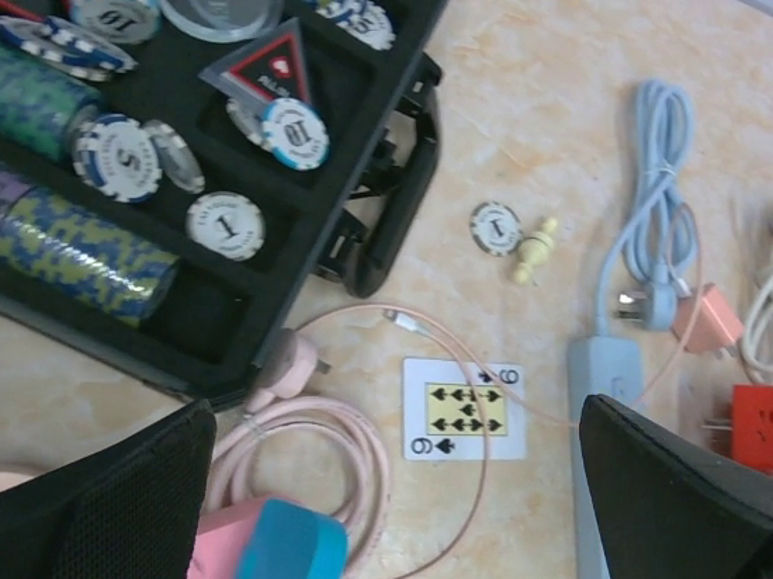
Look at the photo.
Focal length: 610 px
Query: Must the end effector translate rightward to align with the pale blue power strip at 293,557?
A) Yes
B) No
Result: B) No
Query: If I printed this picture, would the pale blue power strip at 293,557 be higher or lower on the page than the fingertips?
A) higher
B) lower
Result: B) lower
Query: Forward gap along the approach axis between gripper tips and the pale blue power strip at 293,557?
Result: 0.009 m
